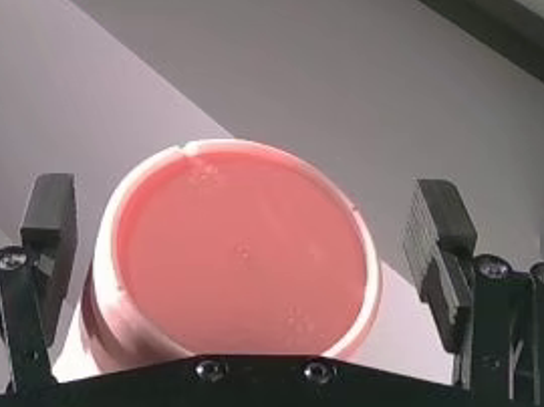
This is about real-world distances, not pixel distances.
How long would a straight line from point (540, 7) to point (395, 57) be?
Approximately 166 mm
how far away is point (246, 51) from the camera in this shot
Approximately 821 mm
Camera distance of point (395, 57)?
Approximately 877 mm
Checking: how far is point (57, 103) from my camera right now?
Approximately 926 mm
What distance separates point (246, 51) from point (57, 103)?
Approximately 257 mm
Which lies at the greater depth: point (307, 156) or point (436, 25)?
Point (436, 25)
